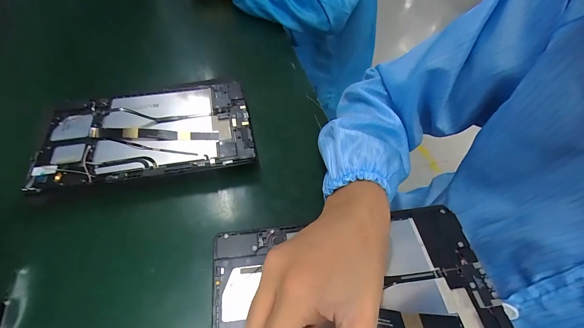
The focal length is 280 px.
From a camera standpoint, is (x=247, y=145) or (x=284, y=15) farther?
(x=284, y=15)

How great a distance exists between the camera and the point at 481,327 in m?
0.229

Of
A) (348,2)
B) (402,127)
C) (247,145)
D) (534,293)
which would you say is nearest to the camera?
(534,293)

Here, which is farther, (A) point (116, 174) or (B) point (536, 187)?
(A) point (116, 174)

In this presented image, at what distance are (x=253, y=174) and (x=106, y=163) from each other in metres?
0.164

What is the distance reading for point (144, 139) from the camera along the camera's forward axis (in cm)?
33.5

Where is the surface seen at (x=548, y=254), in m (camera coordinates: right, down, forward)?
(0.196, 0.069, 0.215)

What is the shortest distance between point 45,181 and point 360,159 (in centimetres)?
32.1

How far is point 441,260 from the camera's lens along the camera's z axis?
26.0 centimetres

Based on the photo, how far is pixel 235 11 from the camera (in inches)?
23.28

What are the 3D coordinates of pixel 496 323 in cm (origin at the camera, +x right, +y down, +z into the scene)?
(16.8, 13.1, 23.1)

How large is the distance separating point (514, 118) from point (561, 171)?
53mm

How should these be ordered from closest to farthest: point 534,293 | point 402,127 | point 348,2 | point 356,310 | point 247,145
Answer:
point 356,310, point 534,293, point 402,127, point 247,145, point 348,2

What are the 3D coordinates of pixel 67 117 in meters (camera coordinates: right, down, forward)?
(-0.279, -0.058, 0.350)

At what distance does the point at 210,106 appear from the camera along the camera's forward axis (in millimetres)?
374

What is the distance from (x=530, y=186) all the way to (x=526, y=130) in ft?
0.161

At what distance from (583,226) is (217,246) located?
0.285 metres

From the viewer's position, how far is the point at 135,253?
28.3 cm

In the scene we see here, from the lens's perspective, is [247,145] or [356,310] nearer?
[356,310]

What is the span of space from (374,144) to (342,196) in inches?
2.26

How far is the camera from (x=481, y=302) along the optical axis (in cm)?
24.0

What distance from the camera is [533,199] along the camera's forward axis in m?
0.241

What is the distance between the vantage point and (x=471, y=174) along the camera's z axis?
11.88 inches
